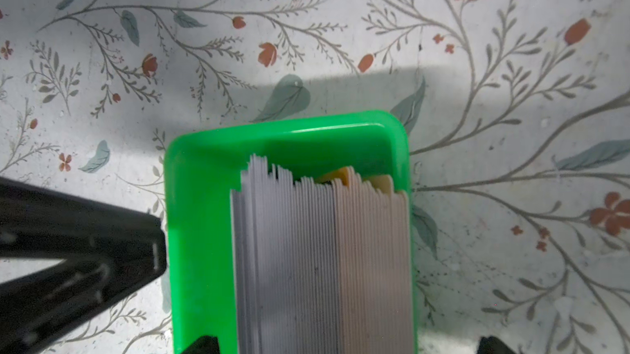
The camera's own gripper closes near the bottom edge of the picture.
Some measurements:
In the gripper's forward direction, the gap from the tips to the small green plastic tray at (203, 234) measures 37 millimeters.
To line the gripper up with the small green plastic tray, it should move 61 millimeters left and 20 millimeters up.
